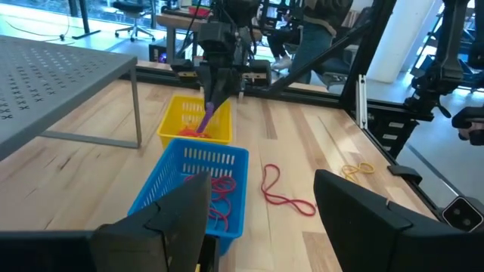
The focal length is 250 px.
lateral correction for the blue basket seen at <192, 157> ... left 3.4 in
lateral correction for the yellow basket seen at <185, 112> ... left 5.1 in
fingers to the yellow basket seen at <185, 112> forward along the gripper's axis ... 15.2 in
